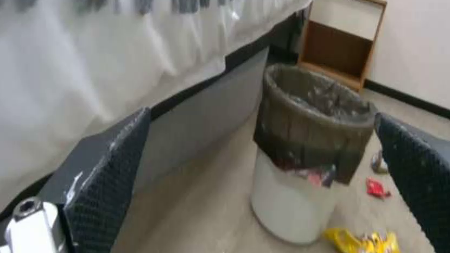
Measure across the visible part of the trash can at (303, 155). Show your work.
Physical size ~ 20.6 cm
Endpoints: (257, 148), (358, 165)
Size in the image = sqrt((358 - 257)**2 + (165 - 148)**2) = 102 px
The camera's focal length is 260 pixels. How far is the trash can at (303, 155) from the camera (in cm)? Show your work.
Depth = focal length * physical size / size in the image = 260 * 20.6 / 102 = 52.5 cm
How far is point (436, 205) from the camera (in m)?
0.084
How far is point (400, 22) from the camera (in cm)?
157.9
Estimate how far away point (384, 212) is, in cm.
77.2
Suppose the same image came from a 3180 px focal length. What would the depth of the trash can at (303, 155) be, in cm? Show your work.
Depth = focal length * physical size / size in the image = 3180 * 20.6 / 102 = 642.2 cm
